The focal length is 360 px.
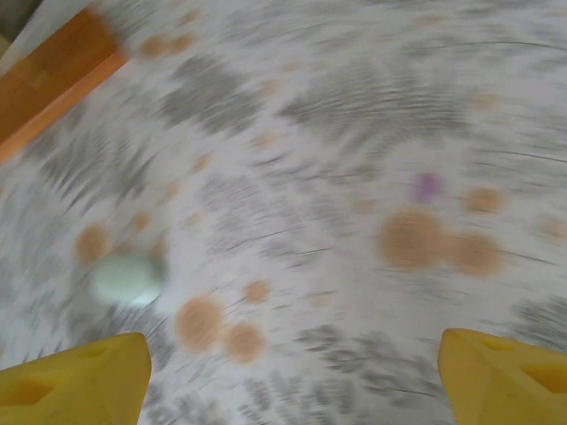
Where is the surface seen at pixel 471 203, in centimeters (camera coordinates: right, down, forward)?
(13.1, -0.6, 24.7)

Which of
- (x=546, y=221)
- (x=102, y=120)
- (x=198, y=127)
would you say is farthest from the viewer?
(x=102, y=120)

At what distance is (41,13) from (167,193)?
43.0 centimetres

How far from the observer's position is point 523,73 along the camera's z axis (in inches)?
10.49

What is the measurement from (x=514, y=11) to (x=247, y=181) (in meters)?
0.26

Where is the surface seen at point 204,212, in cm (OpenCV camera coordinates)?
(-6.9, 0.0, 31.7)

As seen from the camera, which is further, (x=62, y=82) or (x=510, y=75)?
(x=62, y=82)

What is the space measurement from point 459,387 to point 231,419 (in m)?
0.21

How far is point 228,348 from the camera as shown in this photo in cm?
26.8

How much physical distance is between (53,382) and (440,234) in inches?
9.23

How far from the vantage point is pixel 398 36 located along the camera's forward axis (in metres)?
0.32

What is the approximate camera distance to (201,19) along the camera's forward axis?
1.354ft

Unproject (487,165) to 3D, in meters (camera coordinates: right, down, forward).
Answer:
(0.146, -0.034, 0.252)

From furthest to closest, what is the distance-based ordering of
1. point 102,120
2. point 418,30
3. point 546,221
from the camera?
1. point 102,120
2. point 418,30
3. point 546,221

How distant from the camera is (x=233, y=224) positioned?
304 millimetres

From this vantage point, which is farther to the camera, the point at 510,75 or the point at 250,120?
the point at 250,120

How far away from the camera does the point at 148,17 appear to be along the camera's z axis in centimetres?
44.7

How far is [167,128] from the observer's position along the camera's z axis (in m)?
0.37

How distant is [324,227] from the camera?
10.87 inches

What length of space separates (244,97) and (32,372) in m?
0.31

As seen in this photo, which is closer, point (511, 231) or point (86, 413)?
point (86, 413)

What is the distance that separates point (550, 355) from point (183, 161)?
0.32 m

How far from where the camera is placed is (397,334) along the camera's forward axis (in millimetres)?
234
